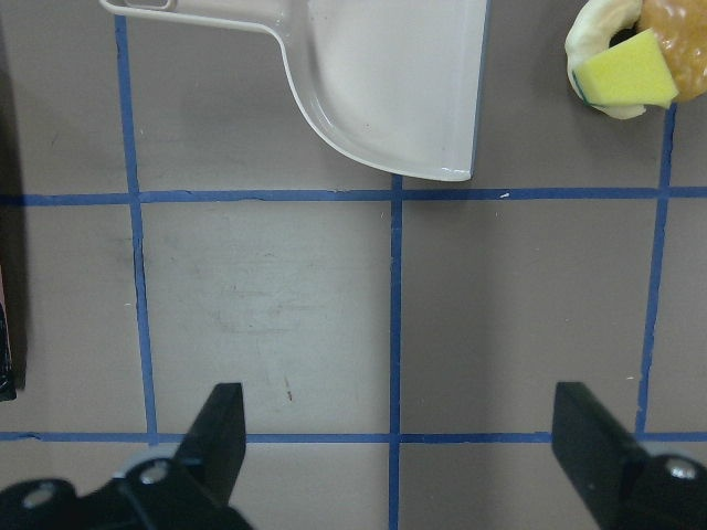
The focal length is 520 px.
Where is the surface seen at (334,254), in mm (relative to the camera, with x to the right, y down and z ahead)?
(-26, -8, 475)

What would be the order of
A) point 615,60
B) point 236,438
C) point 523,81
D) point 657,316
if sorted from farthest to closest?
point 657,316 → point 523,81 → point 615,60 → point 236,438

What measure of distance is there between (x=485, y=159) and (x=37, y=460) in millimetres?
530

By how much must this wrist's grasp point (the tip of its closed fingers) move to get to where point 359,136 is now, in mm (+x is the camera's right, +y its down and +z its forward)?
(-14, -150, 292)

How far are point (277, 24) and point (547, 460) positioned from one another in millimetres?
466

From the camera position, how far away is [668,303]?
478mm

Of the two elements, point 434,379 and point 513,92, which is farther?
point 434,379

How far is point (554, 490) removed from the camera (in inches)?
20.34

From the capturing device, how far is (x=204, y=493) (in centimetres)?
8.8

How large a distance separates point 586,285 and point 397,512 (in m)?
0.293

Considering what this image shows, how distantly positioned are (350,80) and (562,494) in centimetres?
44.9

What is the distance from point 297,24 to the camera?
0.417 metres

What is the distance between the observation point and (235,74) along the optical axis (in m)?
0.445

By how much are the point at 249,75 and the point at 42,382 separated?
0.357 metres

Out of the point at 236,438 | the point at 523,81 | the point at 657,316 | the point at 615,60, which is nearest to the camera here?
the point at 236,438

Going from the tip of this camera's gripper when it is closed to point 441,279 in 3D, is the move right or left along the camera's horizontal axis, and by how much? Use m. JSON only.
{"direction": "right", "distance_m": 0.061}

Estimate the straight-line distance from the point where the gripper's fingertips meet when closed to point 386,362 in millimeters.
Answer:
340

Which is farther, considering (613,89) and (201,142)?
(201,142)

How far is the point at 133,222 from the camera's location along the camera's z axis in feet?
1.548

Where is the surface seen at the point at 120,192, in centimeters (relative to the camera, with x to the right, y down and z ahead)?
(-21.8, -6.4, 46.7)

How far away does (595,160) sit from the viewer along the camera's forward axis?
17.88 inches

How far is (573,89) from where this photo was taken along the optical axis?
44.6 centimetres

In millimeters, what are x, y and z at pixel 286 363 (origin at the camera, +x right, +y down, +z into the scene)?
(-73, 96, 496)

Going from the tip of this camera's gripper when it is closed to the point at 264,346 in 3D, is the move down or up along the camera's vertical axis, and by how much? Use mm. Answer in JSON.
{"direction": "down", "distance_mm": 40}

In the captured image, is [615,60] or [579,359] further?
[579,359]

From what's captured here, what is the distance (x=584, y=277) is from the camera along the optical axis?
0.474 meters

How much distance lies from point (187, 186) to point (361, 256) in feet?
0.556
